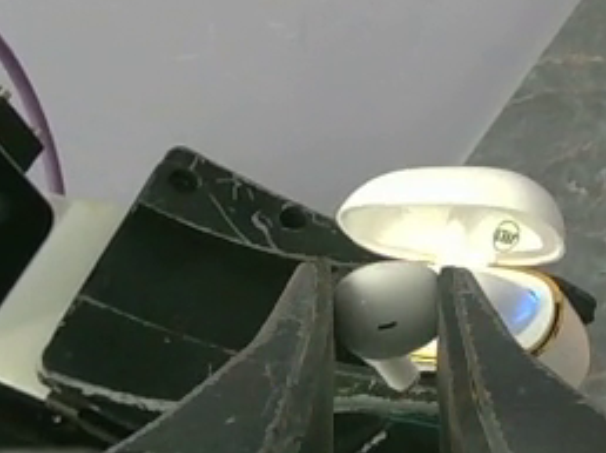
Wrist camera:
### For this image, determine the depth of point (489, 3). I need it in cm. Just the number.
78.5

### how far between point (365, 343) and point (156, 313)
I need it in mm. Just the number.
102

